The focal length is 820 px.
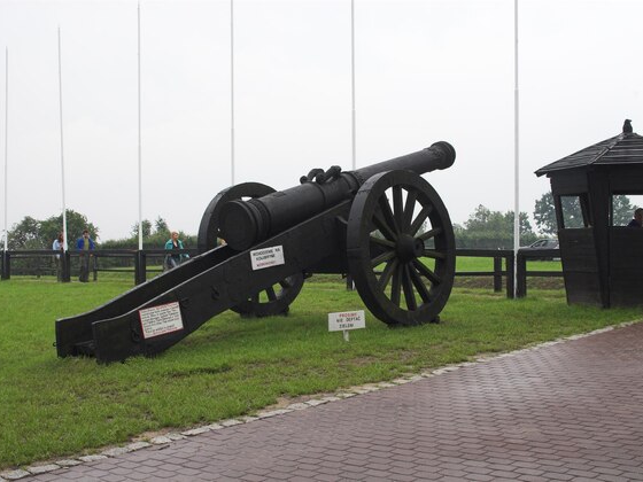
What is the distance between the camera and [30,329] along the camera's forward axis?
39.7 ft

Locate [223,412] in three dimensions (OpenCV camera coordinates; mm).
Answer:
(-776, 1356, 6474)

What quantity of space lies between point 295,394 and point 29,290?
15.7 m

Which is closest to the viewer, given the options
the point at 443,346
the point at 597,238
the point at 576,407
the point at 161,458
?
the point at 161,458

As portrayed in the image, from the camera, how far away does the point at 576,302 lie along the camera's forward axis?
14107 mm

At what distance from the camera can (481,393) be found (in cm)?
715

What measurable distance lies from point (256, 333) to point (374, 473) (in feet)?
21.3

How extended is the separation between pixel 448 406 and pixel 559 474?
6.42 feet

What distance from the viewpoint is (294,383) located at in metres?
7.51

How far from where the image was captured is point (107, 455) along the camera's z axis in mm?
5430

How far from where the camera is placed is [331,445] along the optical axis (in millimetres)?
5507

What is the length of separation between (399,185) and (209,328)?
11.3 feet

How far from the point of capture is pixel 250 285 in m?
10.1

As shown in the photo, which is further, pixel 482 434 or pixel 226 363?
pixel 226 363

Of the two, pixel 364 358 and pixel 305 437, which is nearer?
pixel 305 437

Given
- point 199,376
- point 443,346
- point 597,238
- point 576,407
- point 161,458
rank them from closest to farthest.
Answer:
1. point 161,458
2. point 576,407
3. point 199,376
4. point 443,346
5. point 597,238

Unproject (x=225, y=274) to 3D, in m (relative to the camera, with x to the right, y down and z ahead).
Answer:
(-1.14, 0.40, 9.74)

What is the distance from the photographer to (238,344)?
10137 mm

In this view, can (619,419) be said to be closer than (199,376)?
Yes

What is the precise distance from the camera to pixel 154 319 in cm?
896

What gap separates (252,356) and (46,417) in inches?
118

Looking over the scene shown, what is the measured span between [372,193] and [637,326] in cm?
431

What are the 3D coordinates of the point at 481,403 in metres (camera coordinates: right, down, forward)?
(1.32, 1.34, 6.74)
